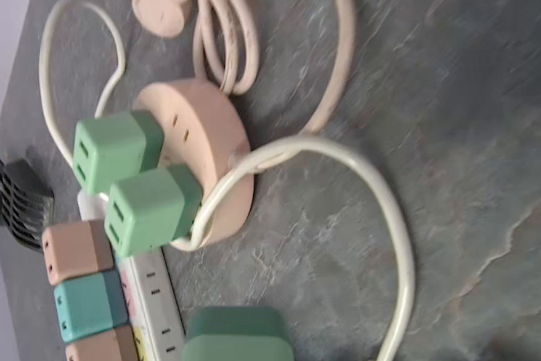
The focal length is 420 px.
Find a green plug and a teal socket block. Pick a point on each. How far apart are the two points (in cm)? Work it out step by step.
Green plug: pixel (152, 206), depth ≈ 21.6 cm
Teal socket block: pixel (119, 142), depth ≈ 23.6 cm
Offset in the image plane ≈ 4.0 cm
Depth offset = 23.6 - 21.6 = 2.0 cm
Straight-line distance = sqrt(offset in the image plane^2 + depth offset^2) = sqrt(4.0^2 + 2.0^2) = 4.5 cm
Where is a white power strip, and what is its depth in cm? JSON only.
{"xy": [152, 308], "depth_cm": 31.7}
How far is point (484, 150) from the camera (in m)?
0.158
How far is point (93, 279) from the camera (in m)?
0.326
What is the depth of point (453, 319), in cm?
17.3
